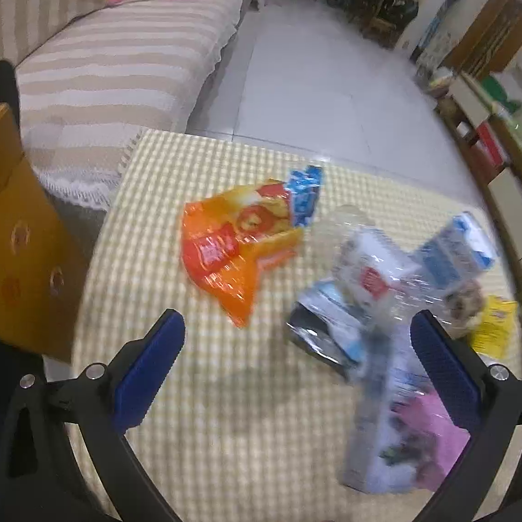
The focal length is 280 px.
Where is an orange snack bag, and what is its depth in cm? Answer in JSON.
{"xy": [238, 234], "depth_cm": 20.2}
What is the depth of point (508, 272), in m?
1.091
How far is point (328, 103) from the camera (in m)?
1.273
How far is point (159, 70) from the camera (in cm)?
42.0
